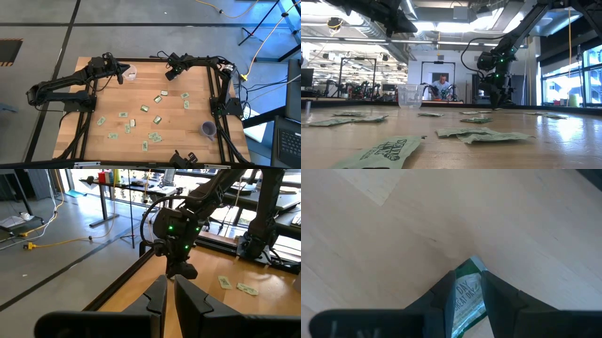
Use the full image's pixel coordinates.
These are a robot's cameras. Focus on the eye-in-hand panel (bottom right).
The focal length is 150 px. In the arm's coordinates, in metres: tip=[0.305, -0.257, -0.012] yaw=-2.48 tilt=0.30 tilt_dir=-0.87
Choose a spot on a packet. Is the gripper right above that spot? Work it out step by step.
Packet: pixel (466, 298)
Going straight down, the gripper lands at: (466, 278)
Error right in the image ≈ 0.000 m
Error up in the image ≈ -0.011 m
Image right, in the arm's axes = (cos(yaw), sin(yaw)) = (cos(-2.48), sin(-2.48)) = (-0.789, -0.614)
Image up, in the arm's axes = (-sin(yaw), cos(yaw)) = (0.614, -0.789)
Move = error right × image right + error up × image up = 0.000 × (-0.789, -0.614) + (-0.011) × (0.614, -0.789) = (-0.007, 0.009) m
Target = tip + move = (0.305, -0.257) + (-0.007, 0.009) = (0.298, -0.248) m
Length of the move = √((-0.007)² + 0.009²) = 0.011 m
Lined up (within 0.02 m)? 0.011 < 0.02, so yes
